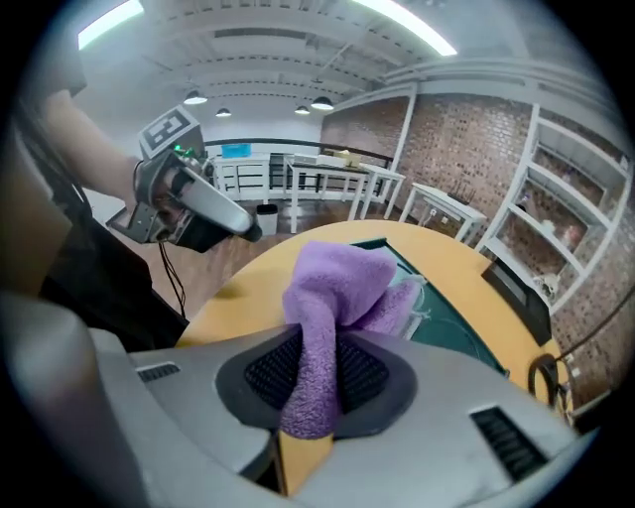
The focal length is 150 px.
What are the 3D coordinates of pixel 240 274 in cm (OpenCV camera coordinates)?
(-13.2, 4.0, 23.7)

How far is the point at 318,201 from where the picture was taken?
2.589m

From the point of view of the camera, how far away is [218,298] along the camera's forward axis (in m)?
0.195

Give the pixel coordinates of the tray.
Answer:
[455,322]

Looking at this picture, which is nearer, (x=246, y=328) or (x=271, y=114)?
(x=246, y=328)

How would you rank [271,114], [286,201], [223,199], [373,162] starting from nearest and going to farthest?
[223,199] → [286,201] → [373,162] → [271,114]

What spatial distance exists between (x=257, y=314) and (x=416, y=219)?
2958mm

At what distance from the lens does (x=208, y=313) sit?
173mm

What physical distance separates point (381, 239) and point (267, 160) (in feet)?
5.434

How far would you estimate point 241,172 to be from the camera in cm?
245.2

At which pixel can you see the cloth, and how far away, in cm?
(337, 282), 9.8 cm

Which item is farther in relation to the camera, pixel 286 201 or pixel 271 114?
pixel 271 114

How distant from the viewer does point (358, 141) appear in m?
3.585

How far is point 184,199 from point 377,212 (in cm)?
276.0

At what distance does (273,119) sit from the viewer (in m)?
3.796

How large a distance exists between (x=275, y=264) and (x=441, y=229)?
8.603ft

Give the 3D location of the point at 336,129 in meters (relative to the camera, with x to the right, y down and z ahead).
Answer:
(0.680, -4.425, 4.578)

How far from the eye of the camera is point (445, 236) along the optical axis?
474 millimetres

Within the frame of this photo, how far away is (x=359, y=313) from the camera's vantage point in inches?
3.95
